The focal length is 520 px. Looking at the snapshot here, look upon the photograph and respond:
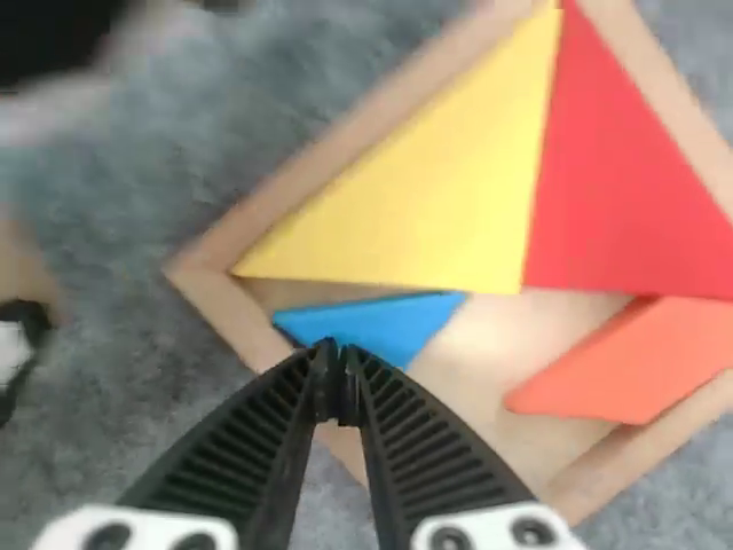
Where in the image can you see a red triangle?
(619, 195)

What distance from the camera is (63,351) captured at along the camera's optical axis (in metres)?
0.140

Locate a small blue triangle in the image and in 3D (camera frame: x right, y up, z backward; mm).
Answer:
(372, 324), at (3, -14, -135)

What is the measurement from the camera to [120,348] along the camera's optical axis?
14.0 centimetres

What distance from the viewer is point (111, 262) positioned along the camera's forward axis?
136 mm

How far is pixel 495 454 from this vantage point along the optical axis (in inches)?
3.53

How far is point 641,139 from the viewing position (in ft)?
0.425

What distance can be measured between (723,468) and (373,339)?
0.370 ft

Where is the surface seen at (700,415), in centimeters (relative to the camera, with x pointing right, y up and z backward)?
(9.4, -4.1, -14.5)

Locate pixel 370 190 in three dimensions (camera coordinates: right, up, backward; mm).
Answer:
(2, 19, -129)

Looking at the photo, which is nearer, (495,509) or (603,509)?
(495,509)

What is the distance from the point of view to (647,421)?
0.143 meters

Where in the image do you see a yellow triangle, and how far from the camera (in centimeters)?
[435, 206], 13.0 centimeters

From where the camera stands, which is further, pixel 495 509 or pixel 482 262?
pixel 482 262

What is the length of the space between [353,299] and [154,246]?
0.054 meters

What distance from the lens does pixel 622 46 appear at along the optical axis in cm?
12.5

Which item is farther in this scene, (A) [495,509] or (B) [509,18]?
(B) [509,18]

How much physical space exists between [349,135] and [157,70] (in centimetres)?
5.0

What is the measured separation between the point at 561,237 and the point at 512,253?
1.3 cm

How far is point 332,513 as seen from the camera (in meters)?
0.150
